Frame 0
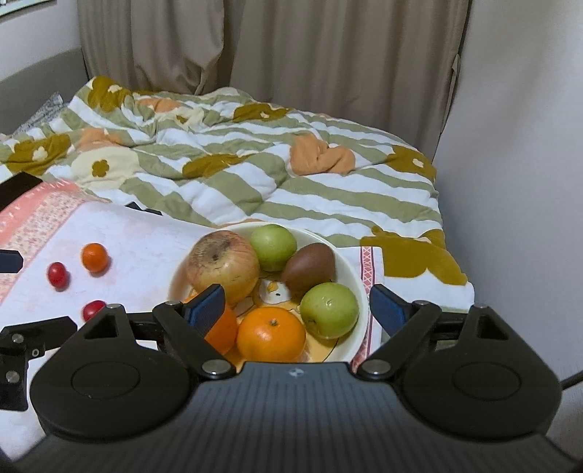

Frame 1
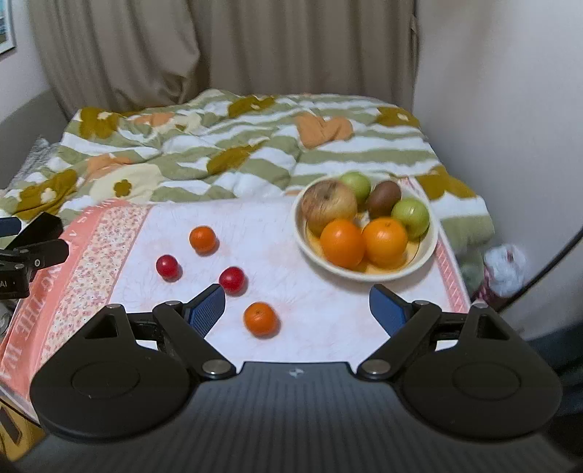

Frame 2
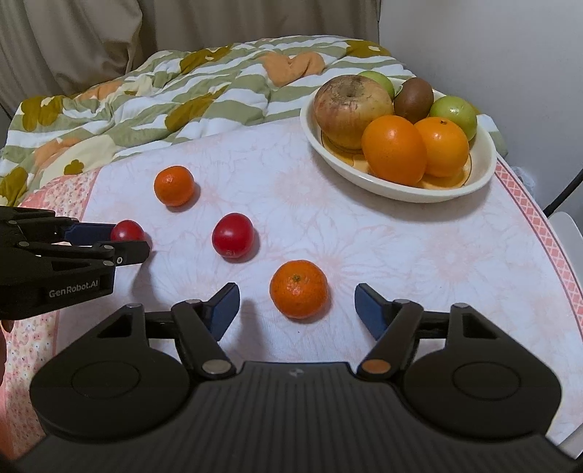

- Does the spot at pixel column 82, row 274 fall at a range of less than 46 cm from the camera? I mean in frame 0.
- Yes.
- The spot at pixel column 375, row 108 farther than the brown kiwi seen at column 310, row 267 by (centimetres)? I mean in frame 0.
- Estimated 98.9 cm.
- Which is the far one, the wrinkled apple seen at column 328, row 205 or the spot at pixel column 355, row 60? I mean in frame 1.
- The farther one is the spot at pixel column 355, row 60.
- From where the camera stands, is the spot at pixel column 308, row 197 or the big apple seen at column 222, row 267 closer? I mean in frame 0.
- The big apple seen at column 222, row 267, it seems.
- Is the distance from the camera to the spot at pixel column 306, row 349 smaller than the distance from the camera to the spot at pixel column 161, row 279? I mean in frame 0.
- Yes.
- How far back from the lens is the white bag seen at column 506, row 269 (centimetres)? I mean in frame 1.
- 60.1 cm, roughly.
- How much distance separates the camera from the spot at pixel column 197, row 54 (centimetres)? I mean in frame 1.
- Its depth is about 107.3 cm.
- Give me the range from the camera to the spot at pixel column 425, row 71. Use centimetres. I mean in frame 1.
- 103.5 cm or so.
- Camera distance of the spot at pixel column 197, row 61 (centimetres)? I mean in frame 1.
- 109.9 cm, roughly.
